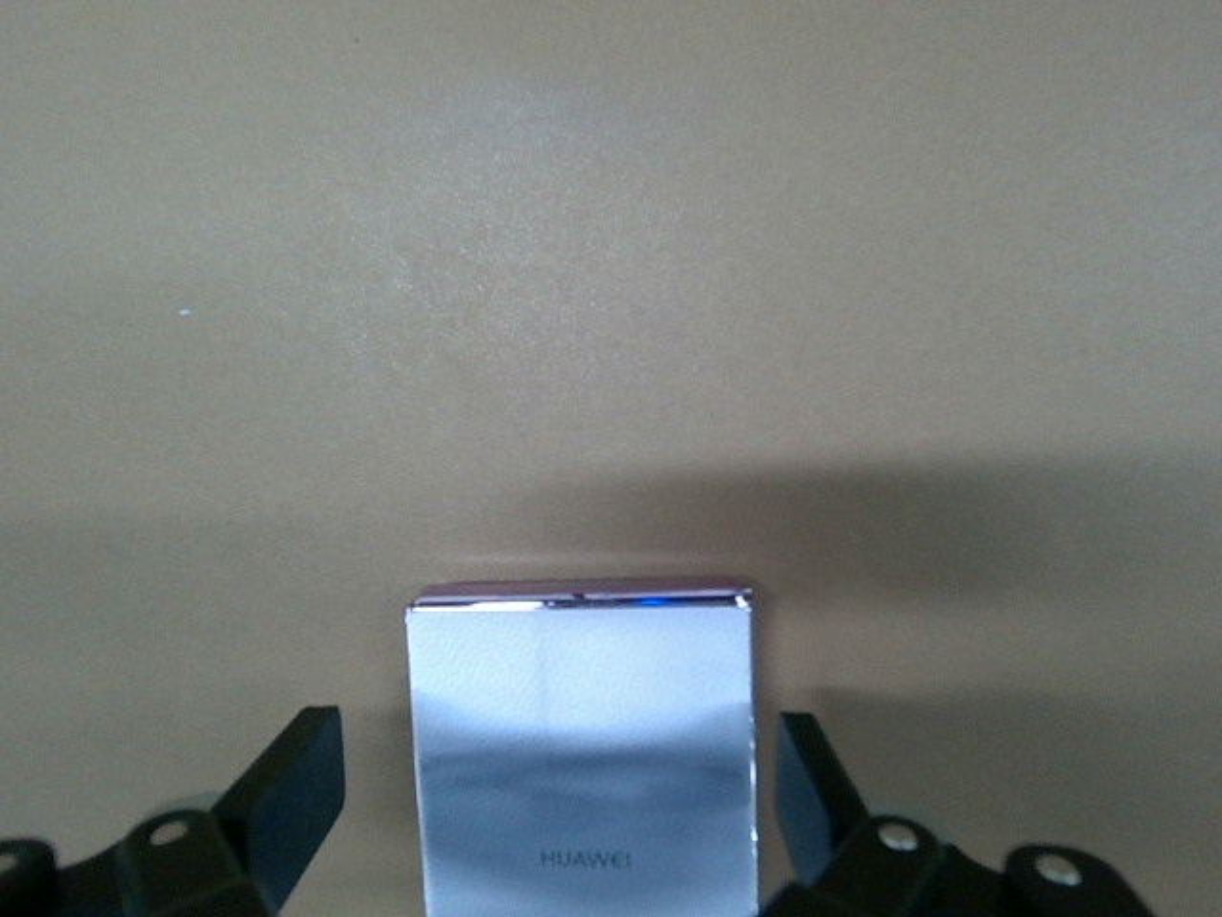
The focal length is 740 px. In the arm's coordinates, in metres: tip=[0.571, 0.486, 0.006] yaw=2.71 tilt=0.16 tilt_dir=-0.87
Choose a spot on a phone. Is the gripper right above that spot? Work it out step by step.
Phone: pixel (583, 734)
Where the gripper would land: (567, 730)
Error right in the image ≈ 0.005 m
Error up in the image ≈ 0.001 m
Image right, in the arm's axes = (cos(yaw), sin(yaw)) = (cos(2.71), sin(2.71)) = (-0.908, 0.418)
Image up, in the arm's axes = (-sin(yaw), cos(yaw)) = (-0.418, -0.908)
Move = error right × image right + error up × image up = 0.005 × (-0.908, 0.418) + 0.001 × (-0.418, -0.908) = (-0.005, 0.001) m
Target = tip + move = (0.571, 0.486) + (-0.005, 0.001) = (0.566, 0.487) m
Length of the move = √((-0.005)² + 0.001²) = 0.005 m
Lined up (within 0.02 m)? 0.005 < 0.02, so yes
